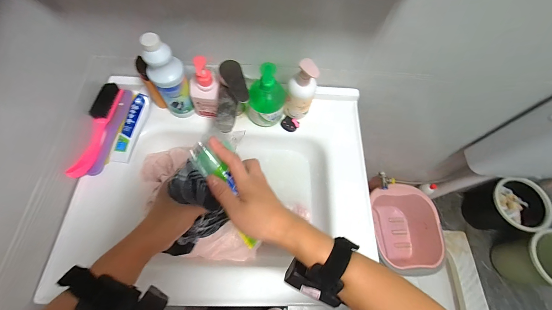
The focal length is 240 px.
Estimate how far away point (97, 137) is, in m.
0.51
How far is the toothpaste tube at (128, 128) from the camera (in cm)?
53.6
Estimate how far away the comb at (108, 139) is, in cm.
53.7
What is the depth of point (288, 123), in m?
0.58
